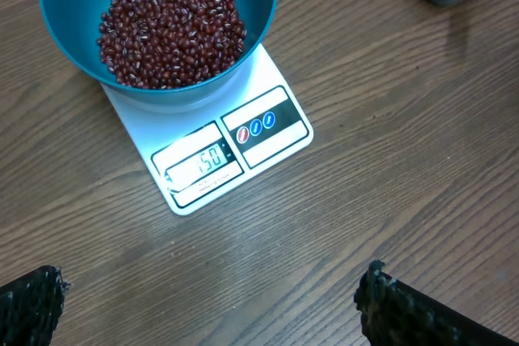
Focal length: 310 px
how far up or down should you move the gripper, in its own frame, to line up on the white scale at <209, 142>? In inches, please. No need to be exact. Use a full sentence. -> The up/down move of the end effector in its own frame that lines it up with the white scale at <209, 142> is 1 in down.
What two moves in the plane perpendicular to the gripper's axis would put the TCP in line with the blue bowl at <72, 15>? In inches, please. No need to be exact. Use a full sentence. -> The sideways and vertical offset from the gripper's axis to the blue bowl at <72, 15> is 4 in to the left and 3 in up.
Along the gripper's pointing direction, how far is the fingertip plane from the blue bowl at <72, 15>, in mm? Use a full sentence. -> Along the gripper's pointing direction, the blue bowl at <72, 15> lies ahead of the fingertips by 205 mm.
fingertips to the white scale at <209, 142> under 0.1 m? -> nope
